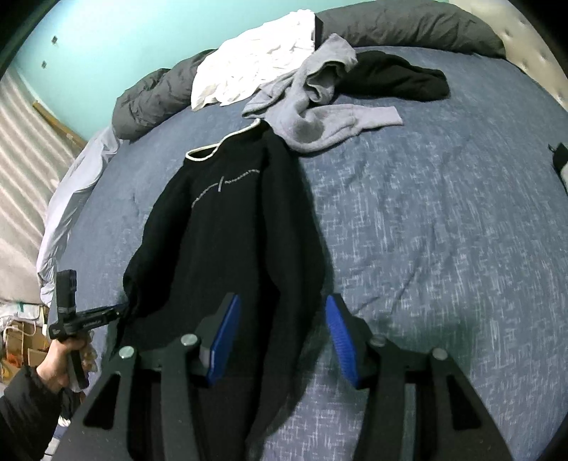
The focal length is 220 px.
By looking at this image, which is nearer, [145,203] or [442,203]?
[442,203]

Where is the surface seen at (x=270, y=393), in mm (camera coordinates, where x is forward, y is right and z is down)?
(165, -11, 139)

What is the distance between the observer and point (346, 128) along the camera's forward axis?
0.303 m

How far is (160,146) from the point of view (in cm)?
60.3

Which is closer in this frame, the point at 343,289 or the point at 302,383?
the point at 302,383

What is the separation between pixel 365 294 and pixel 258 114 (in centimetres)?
44.1

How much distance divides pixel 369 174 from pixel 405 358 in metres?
0.251

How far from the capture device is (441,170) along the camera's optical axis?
8.84 inches

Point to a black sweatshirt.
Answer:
[220,231]

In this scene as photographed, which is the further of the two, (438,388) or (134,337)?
(134,337)

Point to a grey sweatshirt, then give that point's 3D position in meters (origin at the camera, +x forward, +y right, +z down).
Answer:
(320, 106), at (0.353, 0.071, -0.259)

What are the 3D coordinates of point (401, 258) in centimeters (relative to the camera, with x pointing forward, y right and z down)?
(20.7, 12.6, 1.7)

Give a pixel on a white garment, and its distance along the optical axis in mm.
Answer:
(256, 67), 519 mm

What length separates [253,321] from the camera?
19.7 cm

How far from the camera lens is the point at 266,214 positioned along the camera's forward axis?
0.259 m

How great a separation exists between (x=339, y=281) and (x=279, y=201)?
0.115 meters

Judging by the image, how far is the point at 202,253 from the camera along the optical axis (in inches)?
10.25

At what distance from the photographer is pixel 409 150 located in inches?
10.06

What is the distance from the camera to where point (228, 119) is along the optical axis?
492 millimetres

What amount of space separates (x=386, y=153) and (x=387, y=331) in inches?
9.24
